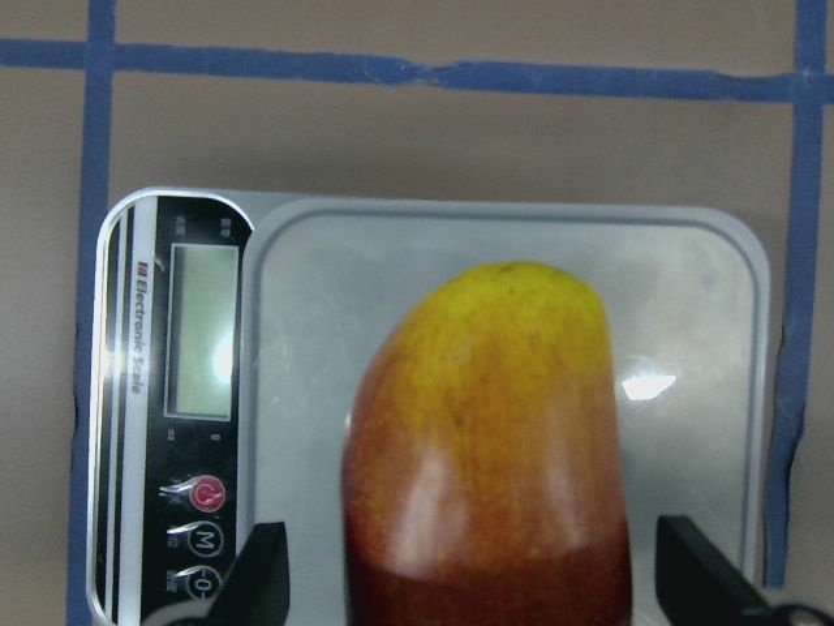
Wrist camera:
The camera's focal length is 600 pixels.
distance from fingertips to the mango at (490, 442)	5.1 centimeters.
